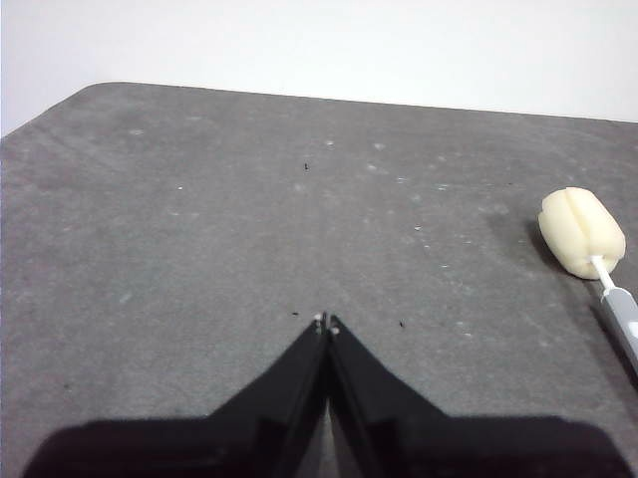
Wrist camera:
**Question:** Give me the range from the camera to pixel 415,68.
**Answer:** 705mm

**Question:** Depth-wise, which is further back, pixel 152,285 or pixel 340,351?
**Answer:** pixel 152,285

**Question:** Pixel 433,206 or pixel 276,58, which one's closer?
**Answer:** pixel 433,206

